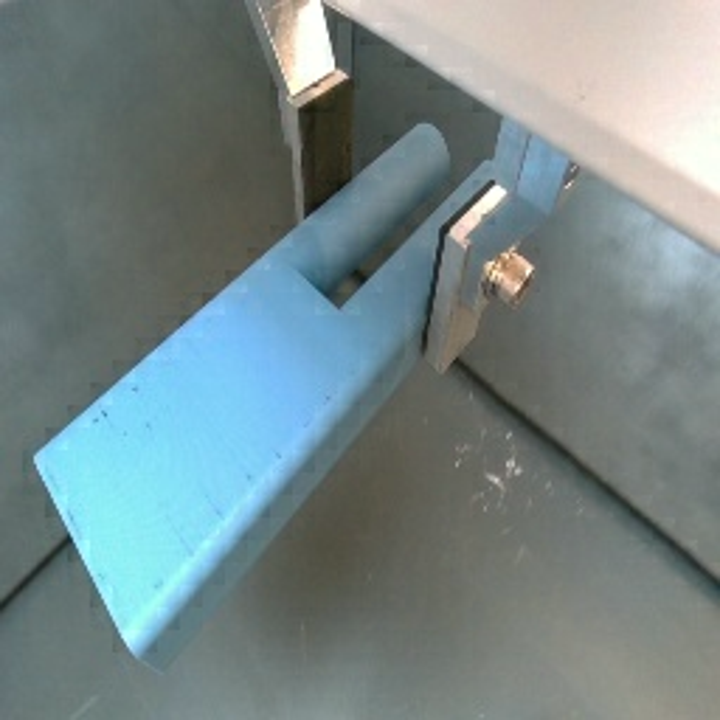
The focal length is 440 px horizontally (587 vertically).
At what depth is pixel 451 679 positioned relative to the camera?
9.28 inches

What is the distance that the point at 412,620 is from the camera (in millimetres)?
249

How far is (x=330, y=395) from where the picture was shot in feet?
0.381

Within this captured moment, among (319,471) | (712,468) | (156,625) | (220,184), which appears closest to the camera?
(156,625)

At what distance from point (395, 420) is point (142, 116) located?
225mm

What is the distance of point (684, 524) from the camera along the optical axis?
25.6 centimetres

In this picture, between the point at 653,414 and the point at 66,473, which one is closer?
the point at 66,473

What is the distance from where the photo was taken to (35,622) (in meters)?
0.250

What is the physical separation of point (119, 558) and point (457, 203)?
0.129 meters

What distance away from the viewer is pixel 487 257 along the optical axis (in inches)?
4.42

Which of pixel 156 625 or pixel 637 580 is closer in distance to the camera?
pixel 156 625

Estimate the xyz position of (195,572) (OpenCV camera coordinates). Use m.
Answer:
(-0.033, 0.033, 0.093)

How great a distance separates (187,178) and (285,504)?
243mm

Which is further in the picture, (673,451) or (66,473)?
(673,451)

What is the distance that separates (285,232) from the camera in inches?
13.36

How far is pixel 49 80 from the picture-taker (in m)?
0.255

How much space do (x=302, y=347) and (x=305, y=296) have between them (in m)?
0.015

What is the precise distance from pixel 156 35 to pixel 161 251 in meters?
0.106

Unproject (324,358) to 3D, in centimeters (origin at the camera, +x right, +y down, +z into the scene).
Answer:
(-0.7, -0.1, 12.1)

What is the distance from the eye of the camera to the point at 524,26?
0.207ft

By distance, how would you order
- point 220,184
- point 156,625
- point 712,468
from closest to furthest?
point 156,625, point 712,468, point 220,184

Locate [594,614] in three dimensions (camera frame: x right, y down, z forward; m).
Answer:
(0.139, 0.108, 0.249)
